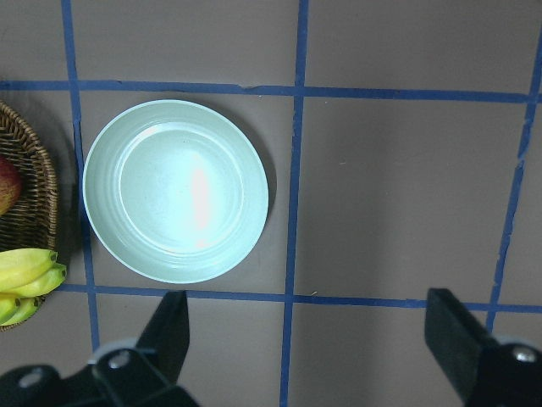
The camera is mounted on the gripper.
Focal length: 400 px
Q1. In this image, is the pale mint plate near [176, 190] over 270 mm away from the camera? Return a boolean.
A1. true

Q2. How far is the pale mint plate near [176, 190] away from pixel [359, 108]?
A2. about 213 mm

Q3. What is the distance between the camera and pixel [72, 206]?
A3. about 448 mm

